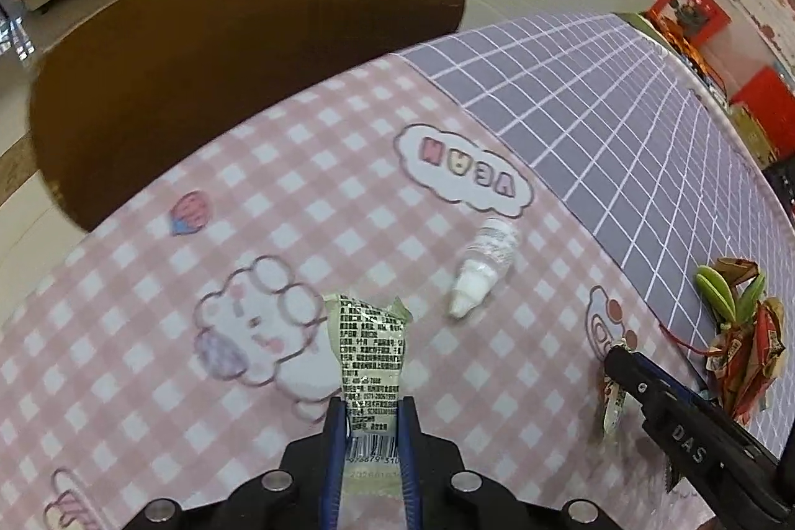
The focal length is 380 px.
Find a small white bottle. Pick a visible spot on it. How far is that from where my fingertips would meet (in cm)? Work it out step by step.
Where the fingertips would meet: pixel (372, 413), depth ~ 13.1 cm
Small white bottle: pixel (488, 259), depth ~ 19.3 cm
Ahead = object depth - fingertip depth = 19.3 - 13.1 = 6.2 cm
Right of the fingertips ~ 6.0 cm
Down from the fingertips ~ -6.3 cm
Total distance = sqrt(ahead**2 + right**2 + down**2) = sqrt(6.2**2 + 6.0**2 + (-6.3)**2) = 10.7 cm
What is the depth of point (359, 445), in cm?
12.1
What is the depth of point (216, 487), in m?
0.152
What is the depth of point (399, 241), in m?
0.206
